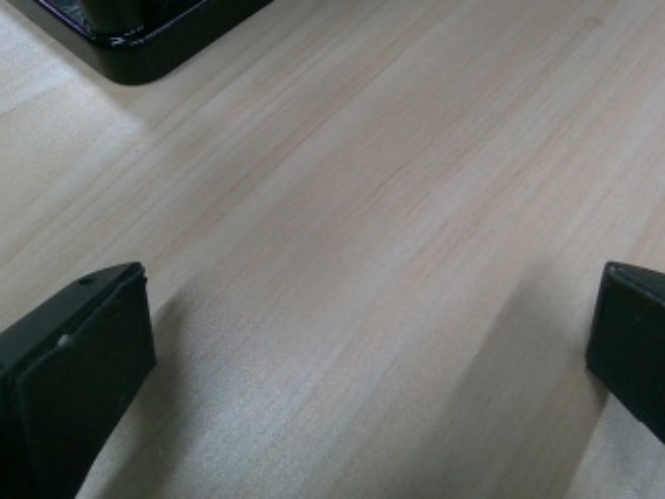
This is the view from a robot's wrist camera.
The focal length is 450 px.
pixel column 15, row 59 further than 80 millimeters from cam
yes

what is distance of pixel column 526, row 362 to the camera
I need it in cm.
about 10.1 centimeters

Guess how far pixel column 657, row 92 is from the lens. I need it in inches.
about 5.4 inches

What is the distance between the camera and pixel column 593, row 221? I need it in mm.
about 117 millimeters

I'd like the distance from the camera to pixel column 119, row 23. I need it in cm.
about 12.0 centimeters

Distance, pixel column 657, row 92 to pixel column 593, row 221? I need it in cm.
about 5.4 centimeters

